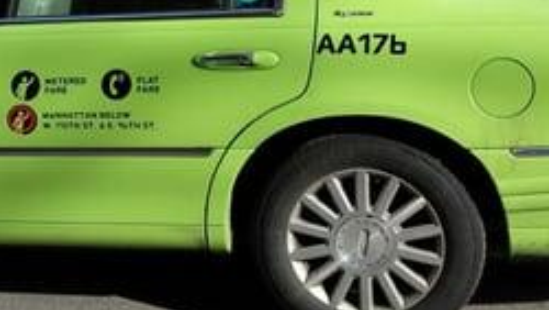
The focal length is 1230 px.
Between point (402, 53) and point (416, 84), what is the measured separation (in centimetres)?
11

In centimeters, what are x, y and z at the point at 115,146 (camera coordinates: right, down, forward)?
(-54, -3, 415)

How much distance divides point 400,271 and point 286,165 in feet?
1.69

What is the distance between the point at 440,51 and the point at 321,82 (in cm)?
38

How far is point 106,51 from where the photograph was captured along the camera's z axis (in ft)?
13.4

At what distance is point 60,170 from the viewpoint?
13.8 ft

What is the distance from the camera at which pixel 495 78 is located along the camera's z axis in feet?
13.0

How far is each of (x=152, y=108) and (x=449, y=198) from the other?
3.30 feet

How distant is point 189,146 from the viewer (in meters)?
4.11

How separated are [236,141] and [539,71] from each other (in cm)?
98

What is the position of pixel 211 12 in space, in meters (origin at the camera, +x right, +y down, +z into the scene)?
(-0.21, -0.48, 4.09)

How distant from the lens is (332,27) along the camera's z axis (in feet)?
13.1

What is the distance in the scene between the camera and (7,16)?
4210 mm

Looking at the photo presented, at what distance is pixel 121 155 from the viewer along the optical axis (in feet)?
13.6

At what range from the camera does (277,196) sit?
4132 millimetres

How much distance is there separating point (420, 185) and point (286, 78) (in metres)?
0.56

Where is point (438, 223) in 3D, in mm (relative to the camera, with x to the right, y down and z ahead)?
(528, 220, 4114)

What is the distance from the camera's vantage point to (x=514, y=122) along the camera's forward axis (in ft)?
13.0
